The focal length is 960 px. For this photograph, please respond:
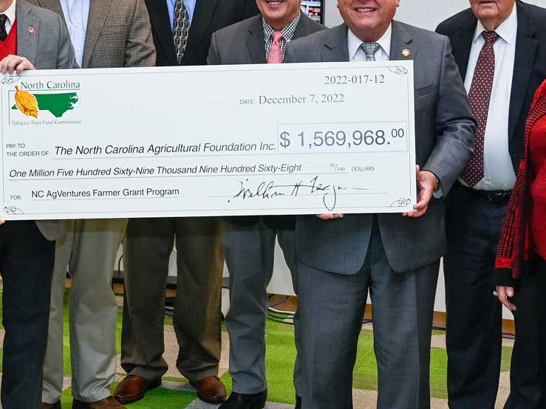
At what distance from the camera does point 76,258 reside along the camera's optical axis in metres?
3.41

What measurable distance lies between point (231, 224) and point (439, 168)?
962mm

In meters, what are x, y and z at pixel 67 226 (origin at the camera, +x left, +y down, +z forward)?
(0.73, 0.08, 3.38)

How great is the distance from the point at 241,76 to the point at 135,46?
2.22 feet

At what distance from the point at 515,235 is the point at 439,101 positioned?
465 millimetres

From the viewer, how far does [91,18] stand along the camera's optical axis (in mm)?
3282

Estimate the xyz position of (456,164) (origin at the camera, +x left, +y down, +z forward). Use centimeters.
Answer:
(-53, -12, 283)

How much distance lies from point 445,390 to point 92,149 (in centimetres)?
202

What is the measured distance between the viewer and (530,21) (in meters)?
3.27

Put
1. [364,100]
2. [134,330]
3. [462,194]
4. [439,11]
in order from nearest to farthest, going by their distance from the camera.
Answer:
[364,100] → [462,194] → [134,330] → [439,11]

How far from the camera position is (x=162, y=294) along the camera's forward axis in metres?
3.81

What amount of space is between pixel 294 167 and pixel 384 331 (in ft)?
1.91

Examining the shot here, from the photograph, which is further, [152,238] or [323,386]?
[152,238]

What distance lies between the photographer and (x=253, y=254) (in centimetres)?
352

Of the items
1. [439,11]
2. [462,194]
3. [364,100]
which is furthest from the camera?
[439,11]

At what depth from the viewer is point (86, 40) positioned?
129 inches

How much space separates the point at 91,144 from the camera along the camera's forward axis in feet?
9.15

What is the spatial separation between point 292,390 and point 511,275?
57.4 inches

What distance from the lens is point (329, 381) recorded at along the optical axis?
297 cm

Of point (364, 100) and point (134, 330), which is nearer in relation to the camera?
point (364, 100)

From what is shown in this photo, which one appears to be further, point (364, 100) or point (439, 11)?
point (439, 11)

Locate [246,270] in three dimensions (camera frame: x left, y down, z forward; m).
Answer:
(0.10, 0.24, 3.54)

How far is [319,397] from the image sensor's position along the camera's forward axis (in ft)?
9.80
